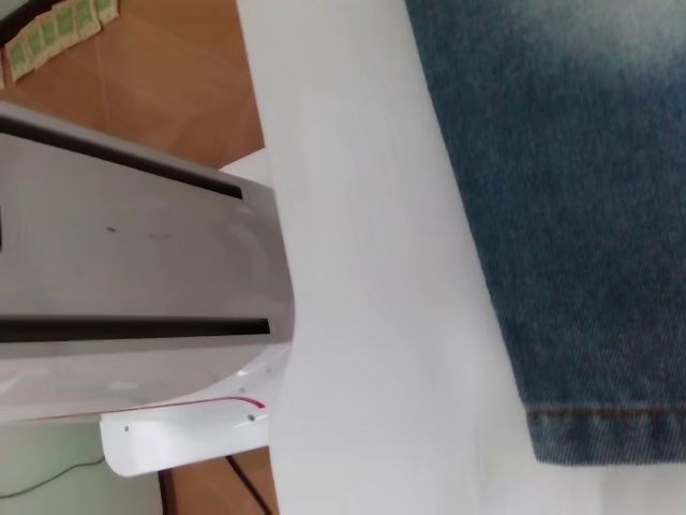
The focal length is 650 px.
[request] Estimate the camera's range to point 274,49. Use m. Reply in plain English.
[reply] Point 274,49 sits about 0.274 m away.
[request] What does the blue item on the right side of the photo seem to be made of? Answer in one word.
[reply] Denim
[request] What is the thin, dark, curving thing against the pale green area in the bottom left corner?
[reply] It looks like a cable or cord.
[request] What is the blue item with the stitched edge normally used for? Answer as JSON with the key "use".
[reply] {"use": "wearing as clothing"}
